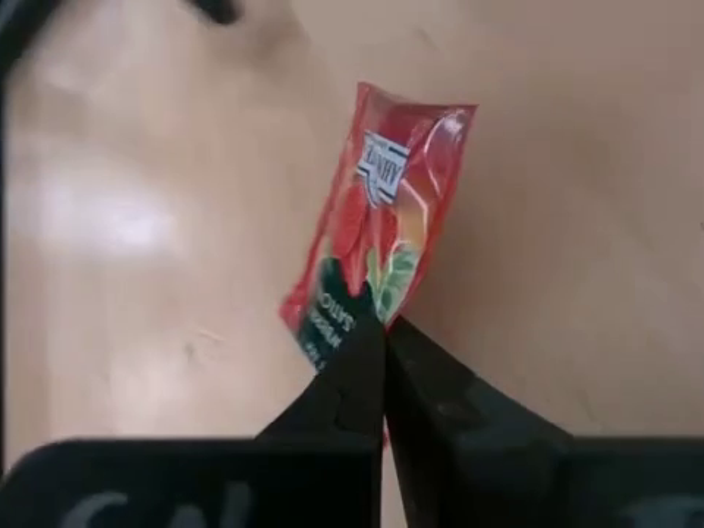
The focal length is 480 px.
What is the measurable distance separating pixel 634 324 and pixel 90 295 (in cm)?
21.9

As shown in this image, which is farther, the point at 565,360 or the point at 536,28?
the point at 536,28

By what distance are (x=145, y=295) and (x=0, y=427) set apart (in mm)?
128

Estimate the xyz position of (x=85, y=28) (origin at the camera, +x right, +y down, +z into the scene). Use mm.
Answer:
(-171, -151, 296)

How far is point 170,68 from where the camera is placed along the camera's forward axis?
229 mm

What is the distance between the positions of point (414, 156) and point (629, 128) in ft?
0.177

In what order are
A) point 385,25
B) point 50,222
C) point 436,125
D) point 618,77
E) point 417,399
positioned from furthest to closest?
point 50,222 → point 385,25 → point 618,77 → point 436,125 → point 417,399

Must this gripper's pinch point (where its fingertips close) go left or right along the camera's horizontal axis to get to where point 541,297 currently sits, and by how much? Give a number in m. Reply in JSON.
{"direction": "right", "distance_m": 0.038}

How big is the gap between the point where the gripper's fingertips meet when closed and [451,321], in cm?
2.4

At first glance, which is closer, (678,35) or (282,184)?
(678,35)

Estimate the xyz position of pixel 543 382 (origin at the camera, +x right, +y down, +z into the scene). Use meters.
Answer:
(0.043, 0.027, 0.109)

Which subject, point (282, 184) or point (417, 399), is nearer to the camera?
point (417, 399)

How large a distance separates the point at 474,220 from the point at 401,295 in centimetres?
4.0

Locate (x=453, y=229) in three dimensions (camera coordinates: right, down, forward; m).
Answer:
(0.027, -0.009, 0.130)

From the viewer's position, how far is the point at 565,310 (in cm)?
11.0

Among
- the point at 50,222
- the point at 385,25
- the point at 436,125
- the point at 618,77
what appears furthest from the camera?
the point at 50,222

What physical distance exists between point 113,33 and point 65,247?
131mm

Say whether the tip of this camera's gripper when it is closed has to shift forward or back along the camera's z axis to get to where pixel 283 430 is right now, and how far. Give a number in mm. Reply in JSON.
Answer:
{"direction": "back", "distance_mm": 52}

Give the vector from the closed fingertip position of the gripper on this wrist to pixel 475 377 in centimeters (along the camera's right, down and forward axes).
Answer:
(1.3, -0.1, -3.4)

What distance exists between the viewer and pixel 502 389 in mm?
113

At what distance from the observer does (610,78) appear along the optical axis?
0.384 feet

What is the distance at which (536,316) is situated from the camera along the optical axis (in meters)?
0.113

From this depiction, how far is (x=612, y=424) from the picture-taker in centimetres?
10.0

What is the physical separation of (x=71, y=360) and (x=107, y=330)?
30 millimetres

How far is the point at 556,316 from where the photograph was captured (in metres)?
0.111

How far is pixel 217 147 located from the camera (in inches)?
7.63

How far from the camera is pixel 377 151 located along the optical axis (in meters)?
0.111
